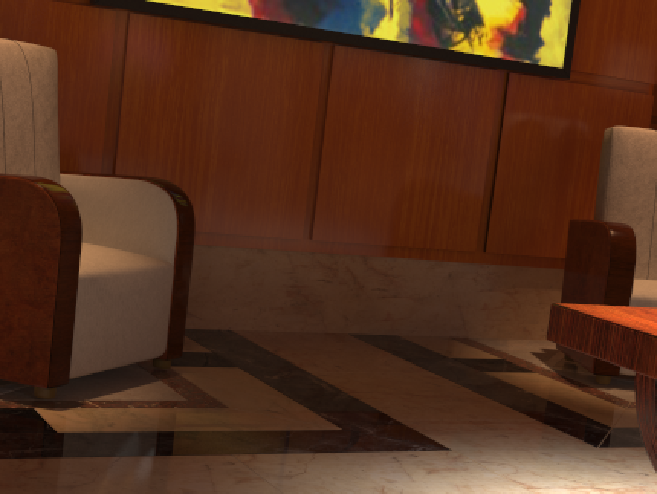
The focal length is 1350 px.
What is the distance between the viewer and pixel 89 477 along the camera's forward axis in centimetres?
312

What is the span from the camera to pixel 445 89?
545 centimetres

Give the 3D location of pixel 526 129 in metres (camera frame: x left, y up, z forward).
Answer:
(-0.83, 0.49, 5.64)

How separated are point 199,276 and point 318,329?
55cm

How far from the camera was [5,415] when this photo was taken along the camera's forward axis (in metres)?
3.60

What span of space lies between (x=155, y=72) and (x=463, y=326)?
169 cm

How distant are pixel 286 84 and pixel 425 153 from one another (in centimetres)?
66

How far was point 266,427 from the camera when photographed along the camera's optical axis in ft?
12.3

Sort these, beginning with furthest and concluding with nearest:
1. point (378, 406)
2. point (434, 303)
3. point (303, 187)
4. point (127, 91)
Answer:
point (434, 303) > point (303, 187) > point (127, 91) > point (378, 406)

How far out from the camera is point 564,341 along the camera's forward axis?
2.89m

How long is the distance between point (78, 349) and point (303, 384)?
82cm

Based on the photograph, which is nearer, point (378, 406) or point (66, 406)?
point (66, 406)

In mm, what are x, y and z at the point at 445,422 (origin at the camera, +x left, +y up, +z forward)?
(-352, -530, 4055)

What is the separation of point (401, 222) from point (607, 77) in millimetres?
1166

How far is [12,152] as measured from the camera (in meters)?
4.15

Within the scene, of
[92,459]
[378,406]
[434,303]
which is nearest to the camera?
[92,459]

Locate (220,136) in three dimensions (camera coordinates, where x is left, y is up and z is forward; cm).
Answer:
(39, 40, 508)

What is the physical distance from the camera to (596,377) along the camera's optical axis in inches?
195

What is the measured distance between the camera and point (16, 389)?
154 inches

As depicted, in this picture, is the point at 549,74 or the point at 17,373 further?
the point at 549,74

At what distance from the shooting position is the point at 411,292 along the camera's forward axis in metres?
5.56

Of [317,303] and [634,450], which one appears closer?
[634,450]

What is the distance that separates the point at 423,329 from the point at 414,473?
2190 mm
